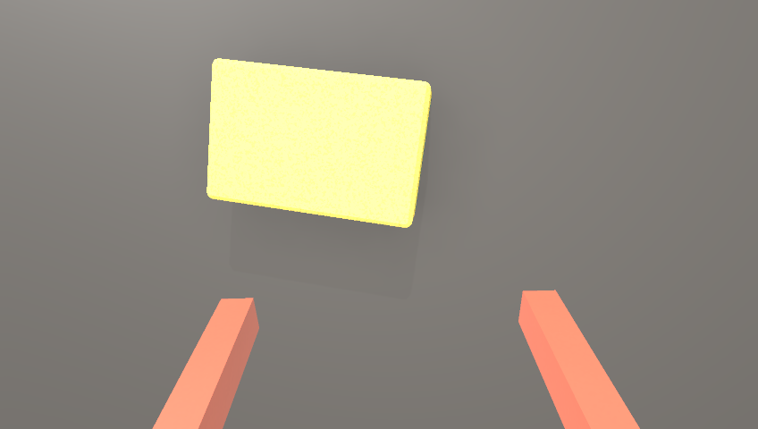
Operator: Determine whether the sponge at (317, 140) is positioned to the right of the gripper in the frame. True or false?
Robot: False
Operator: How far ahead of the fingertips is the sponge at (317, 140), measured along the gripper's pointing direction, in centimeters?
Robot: 10.6 cm in the pointing direction.
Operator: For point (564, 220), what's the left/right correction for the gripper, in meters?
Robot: 0.093 m right, roughly.
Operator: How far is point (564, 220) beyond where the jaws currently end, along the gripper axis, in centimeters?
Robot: Approx. 10.8 cm.
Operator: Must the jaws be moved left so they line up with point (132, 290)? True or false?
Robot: True
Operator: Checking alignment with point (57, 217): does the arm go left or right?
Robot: From what I can see, left.
